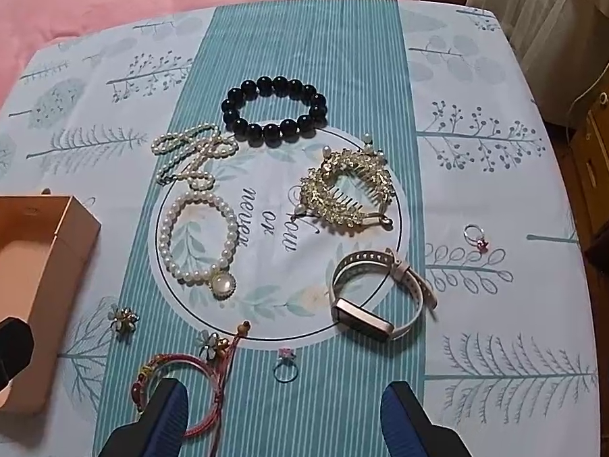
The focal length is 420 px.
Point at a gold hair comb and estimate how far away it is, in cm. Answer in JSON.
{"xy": [346, 197], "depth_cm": 31.8}
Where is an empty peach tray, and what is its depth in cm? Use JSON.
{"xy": [75, 229], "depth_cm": 30.7}
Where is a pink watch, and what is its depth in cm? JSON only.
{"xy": [375, 298], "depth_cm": 28.9}
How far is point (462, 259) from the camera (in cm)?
29.1
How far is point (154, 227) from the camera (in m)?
0.332
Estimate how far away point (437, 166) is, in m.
0.321
